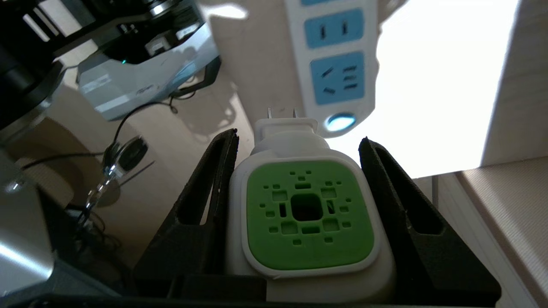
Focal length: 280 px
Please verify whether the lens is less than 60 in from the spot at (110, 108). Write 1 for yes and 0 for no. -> 1
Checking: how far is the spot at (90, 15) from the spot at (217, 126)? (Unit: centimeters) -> Somewhere around 53.4 cm.
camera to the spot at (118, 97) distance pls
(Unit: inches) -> Depth: 30.8 in.
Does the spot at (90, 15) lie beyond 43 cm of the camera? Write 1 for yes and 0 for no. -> 1
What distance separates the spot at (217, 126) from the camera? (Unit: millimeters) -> Maybe 1075 mm.
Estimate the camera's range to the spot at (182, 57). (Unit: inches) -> Depth: 27.6 in.
